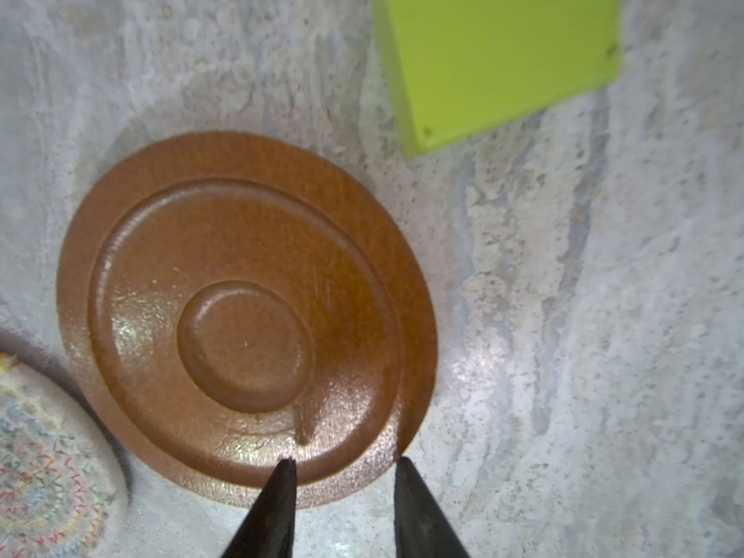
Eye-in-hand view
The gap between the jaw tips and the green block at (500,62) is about 4 in.
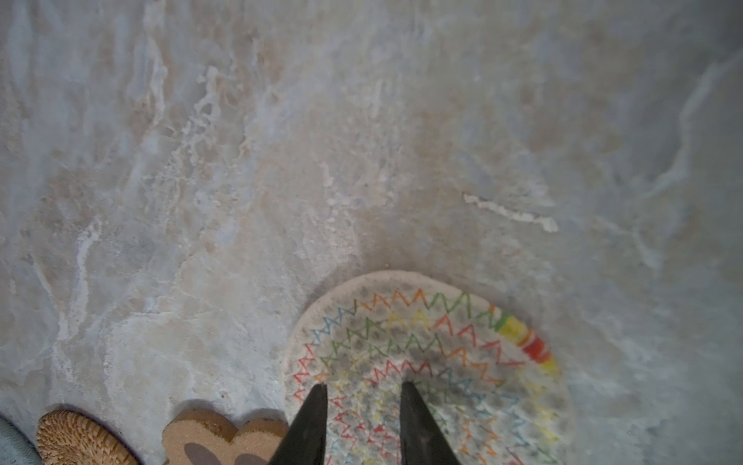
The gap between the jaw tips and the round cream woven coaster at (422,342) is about 1 in.
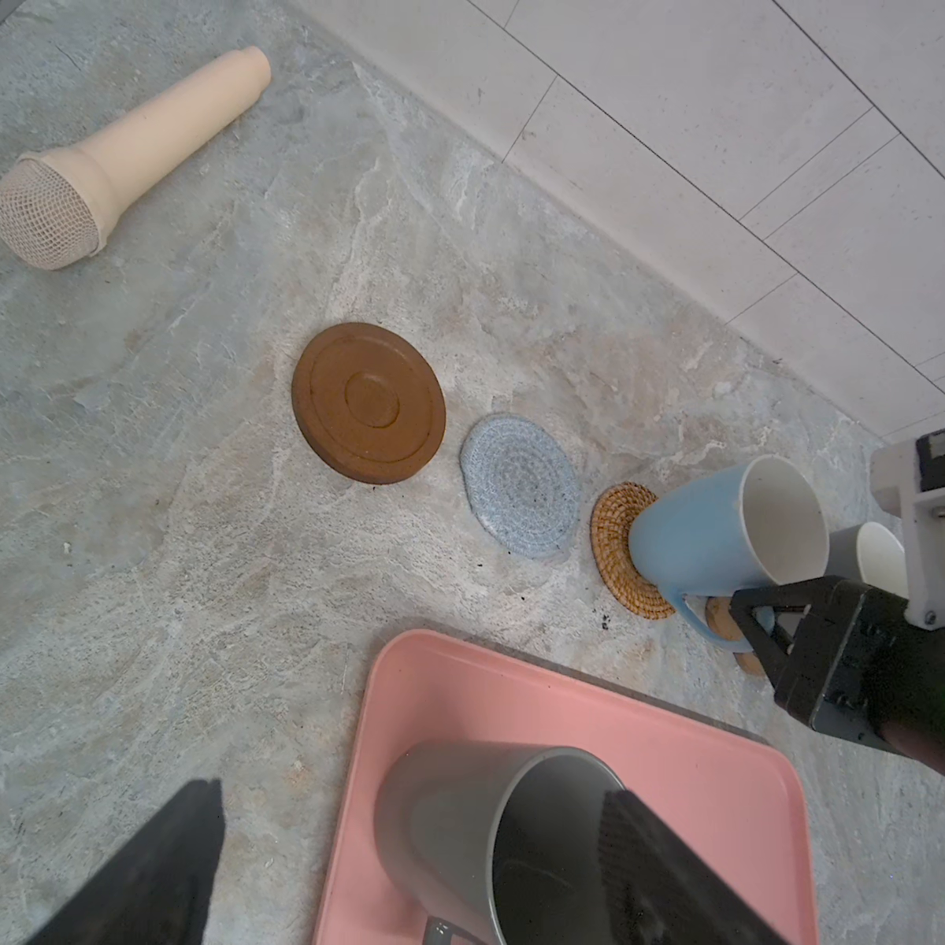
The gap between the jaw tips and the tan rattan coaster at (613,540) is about 14 in.
